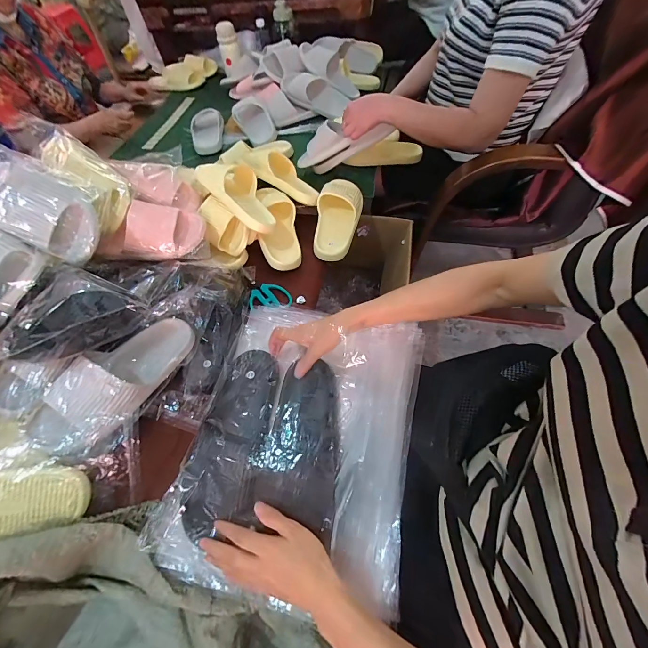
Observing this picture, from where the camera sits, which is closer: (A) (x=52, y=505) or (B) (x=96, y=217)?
(A) (x=52, y=505)

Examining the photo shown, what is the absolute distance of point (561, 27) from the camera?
0.592 meters

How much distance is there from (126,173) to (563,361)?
32.27 inches

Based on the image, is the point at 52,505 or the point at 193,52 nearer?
the point at 52,505

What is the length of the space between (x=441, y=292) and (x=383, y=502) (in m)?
0.286

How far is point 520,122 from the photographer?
0.769 m

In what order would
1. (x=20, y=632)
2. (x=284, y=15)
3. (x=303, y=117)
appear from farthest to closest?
(x=284, y=15) > (x=303, y=117) > (x=20, y=632)

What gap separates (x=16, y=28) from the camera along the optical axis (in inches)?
39.62

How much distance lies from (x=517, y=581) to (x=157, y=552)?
0.415 metres

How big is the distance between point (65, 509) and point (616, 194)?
3.721 ft

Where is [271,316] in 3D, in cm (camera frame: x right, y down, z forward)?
(-10.4, -1.7, 60.8)

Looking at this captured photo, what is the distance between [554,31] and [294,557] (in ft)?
3.267

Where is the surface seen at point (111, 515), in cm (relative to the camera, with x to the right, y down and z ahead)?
(-29.6, 26.5, 44.1)

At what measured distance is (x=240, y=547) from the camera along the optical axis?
39.6 cm

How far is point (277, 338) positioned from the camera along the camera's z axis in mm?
526

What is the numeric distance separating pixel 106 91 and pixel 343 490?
1.802 metres

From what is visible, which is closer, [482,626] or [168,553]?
[482,626]

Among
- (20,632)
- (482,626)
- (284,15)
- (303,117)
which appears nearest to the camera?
(482,626)

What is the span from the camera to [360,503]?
1.379 ft

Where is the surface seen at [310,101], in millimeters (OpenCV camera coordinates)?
(-49, -774, 1044)

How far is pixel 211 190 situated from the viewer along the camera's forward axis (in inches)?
25.81

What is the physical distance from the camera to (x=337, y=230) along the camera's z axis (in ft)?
2.449

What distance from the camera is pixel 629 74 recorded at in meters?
0.612
